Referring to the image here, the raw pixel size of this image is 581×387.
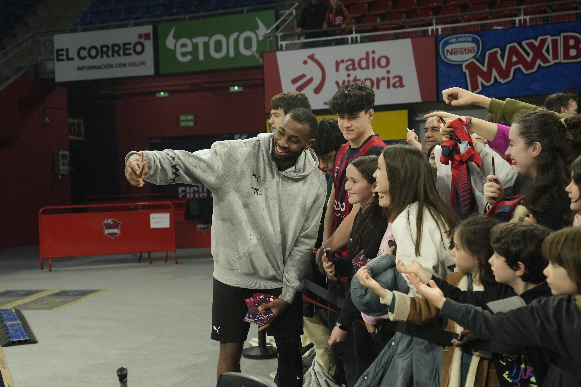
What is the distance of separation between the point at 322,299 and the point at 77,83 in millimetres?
11330

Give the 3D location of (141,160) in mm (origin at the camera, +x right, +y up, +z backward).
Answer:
(-689, 151, -2459)

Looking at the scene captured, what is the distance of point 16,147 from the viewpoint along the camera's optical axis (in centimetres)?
1339

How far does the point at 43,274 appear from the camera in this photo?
29.2 feet

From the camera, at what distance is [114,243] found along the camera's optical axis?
30.9 ft

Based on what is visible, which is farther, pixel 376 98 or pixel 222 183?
pixel 376 98

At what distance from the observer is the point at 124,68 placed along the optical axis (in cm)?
1226

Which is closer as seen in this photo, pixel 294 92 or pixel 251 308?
pixel 251 308

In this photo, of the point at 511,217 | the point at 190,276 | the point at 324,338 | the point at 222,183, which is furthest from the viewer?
the point at 190,276

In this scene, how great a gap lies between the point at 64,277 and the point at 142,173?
6822 mm

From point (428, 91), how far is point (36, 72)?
32.7 ft

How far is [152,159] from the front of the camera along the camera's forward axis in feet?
8.30

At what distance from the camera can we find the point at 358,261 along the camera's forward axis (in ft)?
8.34

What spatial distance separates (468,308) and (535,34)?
813cm

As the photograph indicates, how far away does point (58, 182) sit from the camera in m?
14.7

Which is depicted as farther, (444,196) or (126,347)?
(126,347)

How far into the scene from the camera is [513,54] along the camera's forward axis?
880 centimetres

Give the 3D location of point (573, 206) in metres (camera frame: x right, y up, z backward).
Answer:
(1.02, -0.05, -1.92)

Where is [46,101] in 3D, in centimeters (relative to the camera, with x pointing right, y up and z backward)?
(-654, 246, -1424)

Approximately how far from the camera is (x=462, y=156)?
2682 millimetres

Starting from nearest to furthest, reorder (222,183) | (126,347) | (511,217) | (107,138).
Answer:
(511,217) < (222,183) < (126,347) < (107,138)

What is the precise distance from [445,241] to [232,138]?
43.5 feet

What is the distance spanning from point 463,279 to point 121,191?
1534cm
